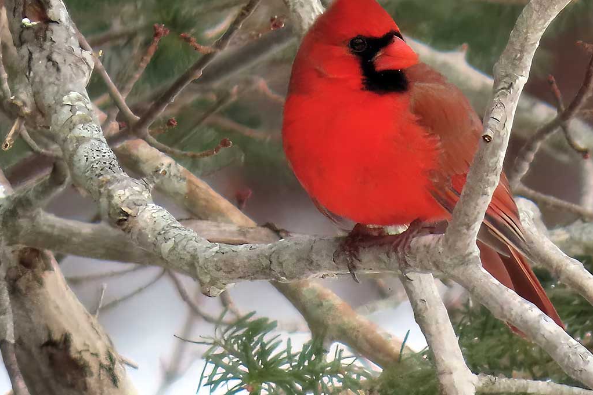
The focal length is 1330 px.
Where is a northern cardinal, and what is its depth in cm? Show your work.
Location: (390, 134)
Endpoints: (307, 32), (560, 324)
Span in pixels = sqrt((560 - 307)^2 + (324 - 32)^2) = 386 px
Physical span ≈ 18.4 cm
Depth = focal length * physical span / span in pixels = 1330 * 18.4 / 386 = 63.4 cm
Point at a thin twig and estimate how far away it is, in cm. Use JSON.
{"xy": [568, 110], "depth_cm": 70.4}
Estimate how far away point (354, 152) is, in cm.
61.3
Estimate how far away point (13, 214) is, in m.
0.69
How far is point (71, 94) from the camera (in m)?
0.57
